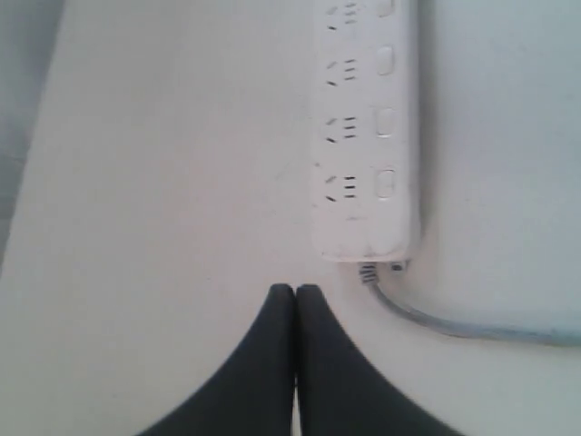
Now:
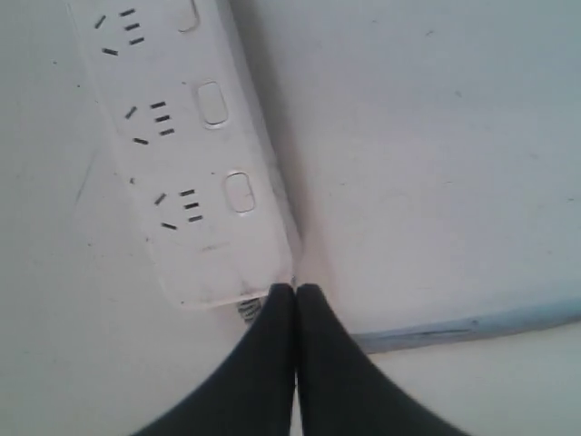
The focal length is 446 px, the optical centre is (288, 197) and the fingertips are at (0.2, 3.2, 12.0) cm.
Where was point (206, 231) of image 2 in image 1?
[354, 206]
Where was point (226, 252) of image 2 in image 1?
[363, 223]
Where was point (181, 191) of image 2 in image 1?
[346, 176]
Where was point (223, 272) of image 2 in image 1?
[356, 237]
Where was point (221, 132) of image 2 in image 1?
[386, 140]
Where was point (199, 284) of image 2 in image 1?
[337, 242]
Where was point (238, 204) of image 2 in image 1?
[381, 191]
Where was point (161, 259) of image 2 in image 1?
[317, 220]
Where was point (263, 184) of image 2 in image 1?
[403, 180]
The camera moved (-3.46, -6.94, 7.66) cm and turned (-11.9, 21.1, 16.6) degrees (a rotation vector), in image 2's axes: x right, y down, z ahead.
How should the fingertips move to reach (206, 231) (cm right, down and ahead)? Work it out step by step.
Match in image 1: (354, 206)
Lens distortion: small
Corrected for the turn = (354, 206) rotated by (11.9, -21.1, -16.6) degrees = (175, 117)
Shift in y = 117 - 231 = -114 px
Pixels from centre = 117 - 197 = -80 px
Depth = (focal length * move down - pixels from centre * move ahead) / shift = (446 * (-6.94) - (-80) * 7.66) / (-114) = (-3095.24 - (-612.8)) / (-114) = -2482.44 / (-114) = 21.8 cm
Right of the camera = (x - centre x) * depth / focal length = (206 - 288) * 21.8 / 446 = -4.0 cm
Down from the camera = (y - centre y) * depth / focal length = (231 - 197) * 21.8 / 446 = 1.7 cm
From the fingertips = (right, down, depth) - fingertips = (-4.0, 1.7, 21.8) - (0.2, 3.2, 12.0) = (-4.2, -1.5, 9.8) cm
Between the fingers? no
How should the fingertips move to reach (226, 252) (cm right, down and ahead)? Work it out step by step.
Match in image 1: (363, 223)
Lens distortion: small
Corrected for the turn = (363, 223) rotated by (11.9, -21.1, -16.6) degrees = (189, 131)
Shift in y = 131 - 252 = -121 px
Pixels from centre = 131 - 197 = -66 px
Depth = (focal length * move down - pixels from centre * move ahead) / shift = (446 * (-6.94) - (-66) * 7.66) / (-121) = (-3095.24 - (-505.56)) / (-121) = -2589.68 / (-121) = 21.4 cm
Right of the camera = (x - centre x) * depth / focal length = (226 - 288) * 21.4 / 446 = -3.0 cm
Down from the camera = (y - centre y) * depth / focal length = (252 - 197) * 21.4 / 446 = 2.6 cm
From the fingertips = (right, down, depth) - fingertips = (-3.0, 2.6, 21.4) - (0.2, 3.2, 12.0) = (-3.2, -0.6, 9.4) cm
Between the fingers? no
